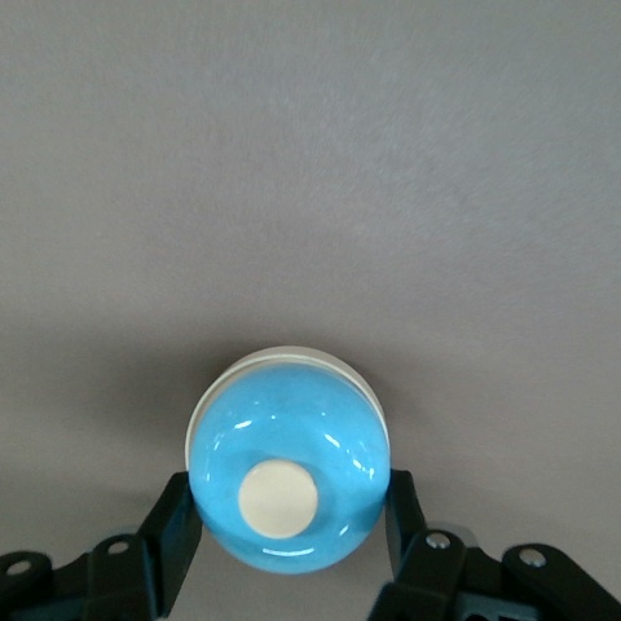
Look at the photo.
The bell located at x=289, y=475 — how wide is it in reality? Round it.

My estimate is 6 cm.

